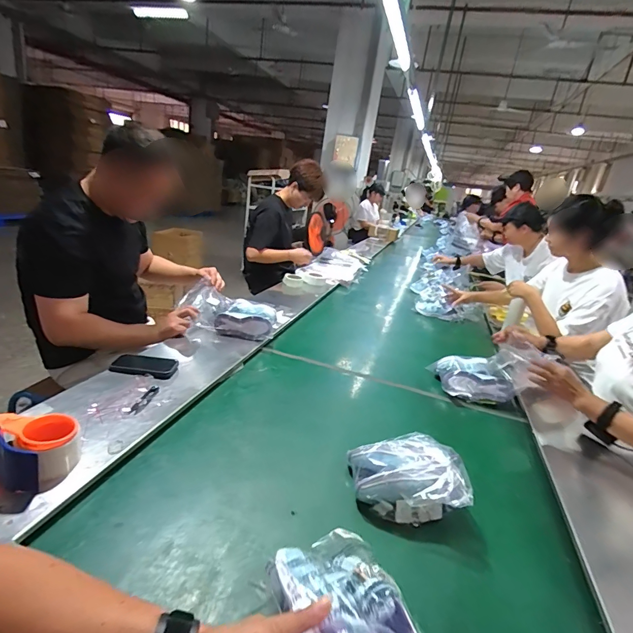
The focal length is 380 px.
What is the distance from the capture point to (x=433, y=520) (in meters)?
0.66

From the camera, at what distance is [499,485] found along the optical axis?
0.81 m

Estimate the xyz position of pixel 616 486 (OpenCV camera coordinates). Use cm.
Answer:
(72.7, 41.3, 92.1)

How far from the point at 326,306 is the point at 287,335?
0.46 metres

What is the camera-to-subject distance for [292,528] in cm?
61.8

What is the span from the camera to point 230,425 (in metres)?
0.85

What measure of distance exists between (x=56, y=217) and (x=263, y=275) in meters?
1.36

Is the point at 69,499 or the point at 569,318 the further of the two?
the point at 569,318

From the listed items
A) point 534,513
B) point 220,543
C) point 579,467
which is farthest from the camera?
point 579,467

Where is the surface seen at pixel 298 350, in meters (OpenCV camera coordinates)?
(-0.063, 0.124, 1.368)

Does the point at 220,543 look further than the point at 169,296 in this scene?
No

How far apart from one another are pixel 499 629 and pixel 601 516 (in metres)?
0.66

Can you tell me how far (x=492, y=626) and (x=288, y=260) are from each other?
73.77 inches

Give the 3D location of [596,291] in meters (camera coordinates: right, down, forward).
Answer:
(1.064, -0.096, 1.444)

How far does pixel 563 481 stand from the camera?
1011 mm

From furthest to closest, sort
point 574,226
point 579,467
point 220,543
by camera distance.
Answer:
point 574,226, point 579,467, point 220,543

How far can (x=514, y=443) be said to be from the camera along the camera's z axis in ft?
3.04

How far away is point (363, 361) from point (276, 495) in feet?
2.86

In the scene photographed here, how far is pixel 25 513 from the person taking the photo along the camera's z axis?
55.5cm

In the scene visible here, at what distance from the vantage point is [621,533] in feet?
3.08

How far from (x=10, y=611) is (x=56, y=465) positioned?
37.7 centimetres

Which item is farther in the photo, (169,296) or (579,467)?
(169,296)

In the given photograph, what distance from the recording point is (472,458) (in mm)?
888
